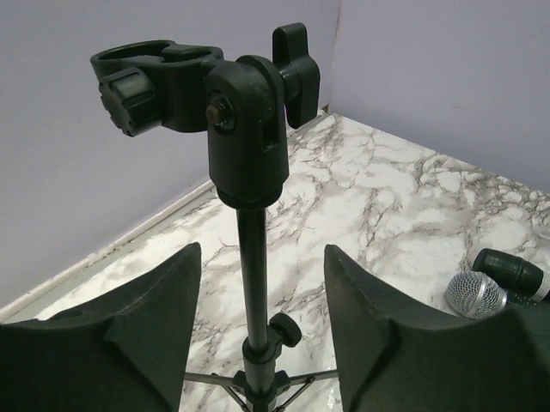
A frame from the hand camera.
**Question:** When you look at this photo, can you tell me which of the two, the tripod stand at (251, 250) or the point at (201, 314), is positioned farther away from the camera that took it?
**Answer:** point at (201, 314)

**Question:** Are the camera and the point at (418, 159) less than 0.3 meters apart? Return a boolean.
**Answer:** False

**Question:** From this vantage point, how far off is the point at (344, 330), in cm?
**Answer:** 10.3

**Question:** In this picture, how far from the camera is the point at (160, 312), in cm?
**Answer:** 9.6

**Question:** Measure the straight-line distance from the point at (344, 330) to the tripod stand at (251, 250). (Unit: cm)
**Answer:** 4.2

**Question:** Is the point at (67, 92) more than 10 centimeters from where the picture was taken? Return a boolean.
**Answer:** True

